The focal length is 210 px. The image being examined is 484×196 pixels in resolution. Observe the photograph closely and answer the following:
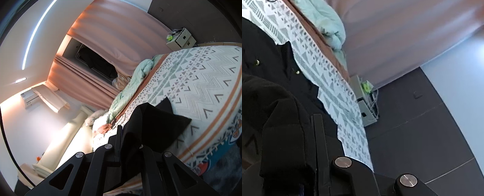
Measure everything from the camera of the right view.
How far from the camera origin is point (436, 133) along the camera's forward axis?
200.5 cm

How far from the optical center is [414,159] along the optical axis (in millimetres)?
1945

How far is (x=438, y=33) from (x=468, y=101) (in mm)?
811

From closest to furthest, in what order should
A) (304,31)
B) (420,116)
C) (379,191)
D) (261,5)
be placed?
(379,191) < (261,5) < (304,31) < (420,116)

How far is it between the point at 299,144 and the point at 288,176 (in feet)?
0.047

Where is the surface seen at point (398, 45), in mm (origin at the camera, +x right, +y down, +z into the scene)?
(394, -543, 2195)

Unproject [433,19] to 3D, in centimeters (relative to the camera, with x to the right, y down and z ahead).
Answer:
(80.3, -79.0, 208.4)

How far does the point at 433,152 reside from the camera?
1.893 metres

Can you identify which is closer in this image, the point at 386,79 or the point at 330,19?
the point at 330,19

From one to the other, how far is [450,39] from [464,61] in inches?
12.53

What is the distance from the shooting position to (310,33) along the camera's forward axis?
3.738ft

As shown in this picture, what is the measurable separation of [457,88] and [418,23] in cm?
82.3

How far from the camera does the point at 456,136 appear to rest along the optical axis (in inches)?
74.13

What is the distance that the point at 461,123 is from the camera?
6.357 ft

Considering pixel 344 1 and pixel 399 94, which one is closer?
pixel 344 1

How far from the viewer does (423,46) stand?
2304 millimetres

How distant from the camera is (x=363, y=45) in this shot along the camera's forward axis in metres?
2.055

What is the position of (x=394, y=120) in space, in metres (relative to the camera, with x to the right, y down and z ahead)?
(0.346, 0.250, 2.304)

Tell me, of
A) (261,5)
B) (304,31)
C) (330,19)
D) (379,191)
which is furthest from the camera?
(330,19)

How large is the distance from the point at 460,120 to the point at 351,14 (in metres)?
1.469

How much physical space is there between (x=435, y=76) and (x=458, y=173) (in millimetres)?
1168

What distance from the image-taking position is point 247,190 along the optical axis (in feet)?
0.197

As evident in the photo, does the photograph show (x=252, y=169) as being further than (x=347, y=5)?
No
